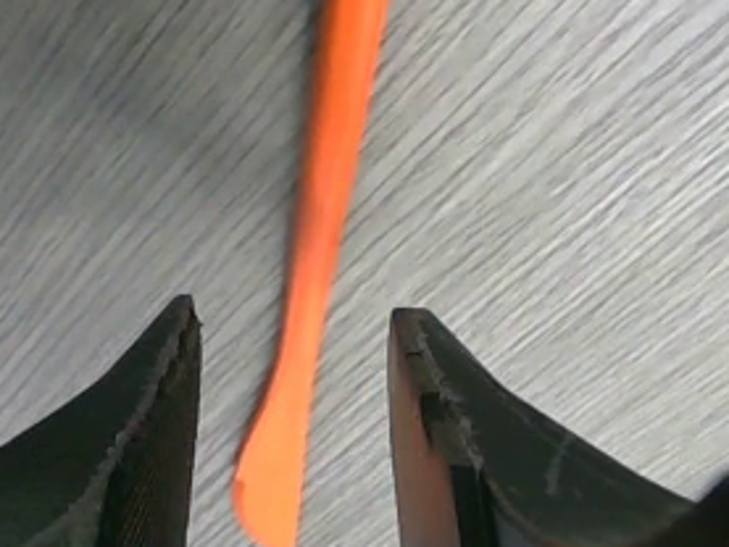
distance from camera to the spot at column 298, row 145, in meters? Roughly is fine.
0.16 meters.

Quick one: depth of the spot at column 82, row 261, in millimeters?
169 millimeters.

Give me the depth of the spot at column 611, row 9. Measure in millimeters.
144 millimeters.

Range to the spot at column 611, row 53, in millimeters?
150 millimeters.

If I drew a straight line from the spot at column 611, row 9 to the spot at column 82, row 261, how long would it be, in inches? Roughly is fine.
4 inches.

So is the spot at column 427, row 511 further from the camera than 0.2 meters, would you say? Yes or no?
No.

